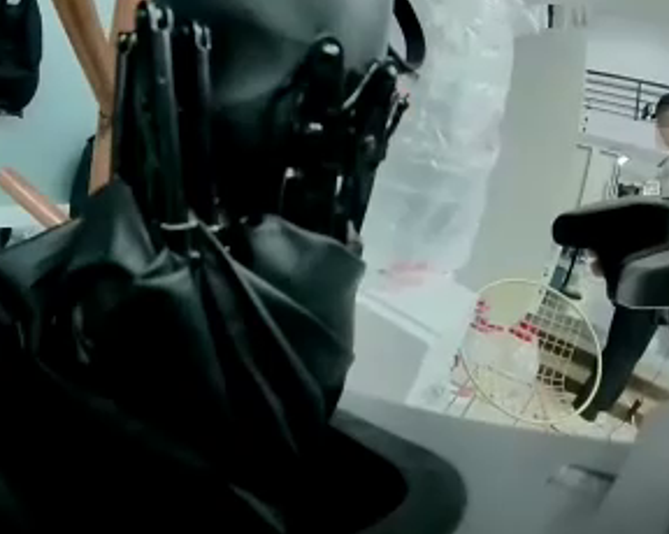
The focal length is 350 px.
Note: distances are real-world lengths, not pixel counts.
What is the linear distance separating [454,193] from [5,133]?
79.1cm

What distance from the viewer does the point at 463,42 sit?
425 mm

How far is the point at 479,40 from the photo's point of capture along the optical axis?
43.0 centimetres

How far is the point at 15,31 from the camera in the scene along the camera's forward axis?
338 millimetres

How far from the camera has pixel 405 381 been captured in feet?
1.560

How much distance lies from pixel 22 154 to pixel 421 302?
77.0cm

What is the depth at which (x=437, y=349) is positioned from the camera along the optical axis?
48.5 cm

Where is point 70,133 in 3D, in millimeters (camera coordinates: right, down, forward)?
(-525, -275, 542)

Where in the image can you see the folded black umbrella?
(131, 384)

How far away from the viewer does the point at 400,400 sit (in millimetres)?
481

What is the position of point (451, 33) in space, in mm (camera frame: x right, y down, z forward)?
(173, -287, 422)

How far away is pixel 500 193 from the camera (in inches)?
74.12

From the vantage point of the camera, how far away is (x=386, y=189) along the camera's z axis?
0.500m

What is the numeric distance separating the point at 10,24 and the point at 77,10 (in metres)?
0.579
